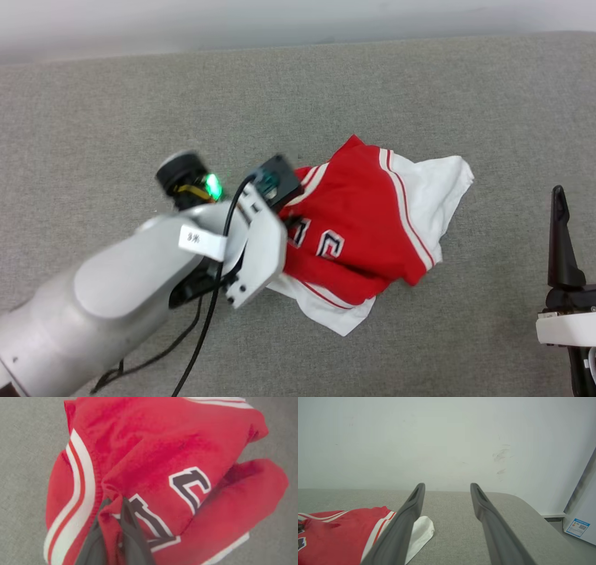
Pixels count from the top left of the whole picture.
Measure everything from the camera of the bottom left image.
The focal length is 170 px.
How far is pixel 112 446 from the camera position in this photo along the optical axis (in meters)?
0.130

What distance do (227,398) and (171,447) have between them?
0.279 feet

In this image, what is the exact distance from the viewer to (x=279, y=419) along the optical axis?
24.1 centimetres

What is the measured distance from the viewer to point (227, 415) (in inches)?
5.56

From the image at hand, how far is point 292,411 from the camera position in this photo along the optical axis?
25.1 cm

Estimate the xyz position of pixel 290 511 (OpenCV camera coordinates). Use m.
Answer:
(0.153, 0.033, 0.200)

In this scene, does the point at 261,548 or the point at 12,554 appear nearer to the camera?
the point at 12,554

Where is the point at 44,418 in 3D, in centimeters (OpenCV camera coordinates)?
(-13.6, -8.3, 20.4)

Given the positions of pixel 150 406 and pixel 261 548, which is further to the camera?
pixel 261 548

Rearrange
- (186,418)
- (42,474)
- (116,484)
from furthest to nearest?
(42,474), (186,418), (116,484)

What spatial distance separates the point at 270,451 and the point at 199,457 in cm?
15.1

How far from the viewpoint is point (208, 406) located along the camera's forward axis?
0.149 meters

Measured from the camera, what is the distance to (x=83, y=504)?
0.369ft

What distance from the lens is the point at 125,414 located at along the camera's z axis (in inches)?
5.45

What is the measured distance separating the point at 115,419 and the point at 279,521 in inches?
7.81

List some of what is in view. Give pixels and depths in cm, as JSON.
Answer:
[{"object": "garment", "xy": [163, 441], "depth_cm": 11.9}]

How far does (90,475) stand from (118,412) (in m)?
0.058

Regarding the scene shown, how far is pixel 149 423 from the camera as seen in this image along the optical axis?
133mm
